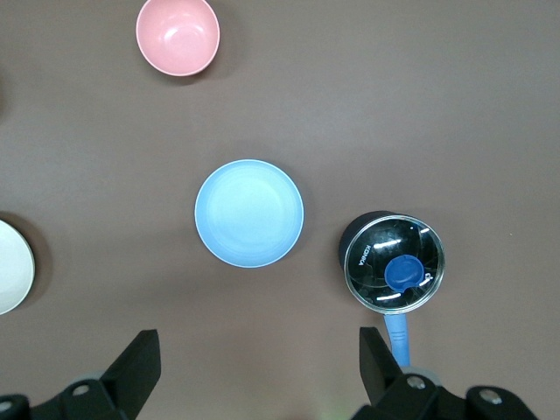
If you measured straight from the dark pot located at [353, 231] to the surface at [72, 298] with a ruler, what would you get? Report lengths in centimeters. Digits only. 56.3
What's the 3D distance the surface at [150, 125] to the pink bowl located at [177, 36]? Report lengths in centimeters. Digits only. 16.3
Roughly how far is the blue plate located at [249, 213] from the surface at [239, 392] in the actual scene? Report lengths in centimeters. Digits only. 37.7
